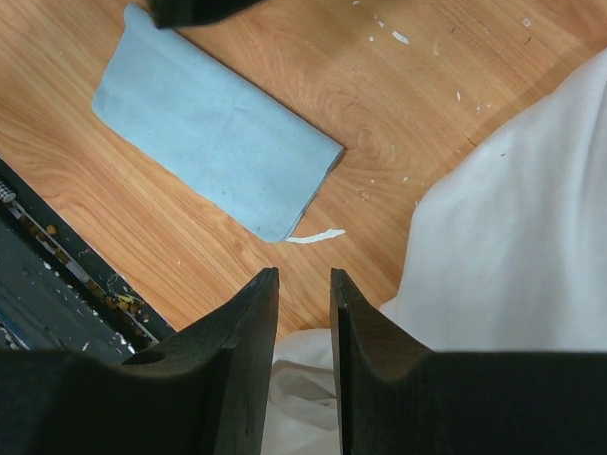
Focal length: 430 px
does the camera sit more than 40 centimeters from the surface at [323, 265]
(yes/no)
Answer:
No.
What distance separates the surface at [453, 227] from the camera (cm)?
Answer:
About 17.8 centimeters.
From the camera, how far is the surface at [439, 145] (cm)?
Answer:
About 20.3 centimeters.
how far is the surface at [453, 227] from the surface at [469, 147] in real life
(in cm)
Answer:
About 4.6 centimeters.
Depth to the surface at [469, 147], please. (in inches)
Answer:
About 7.8 inches.
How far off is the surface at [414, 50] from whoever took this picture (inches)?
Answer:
About 7.7 inches.
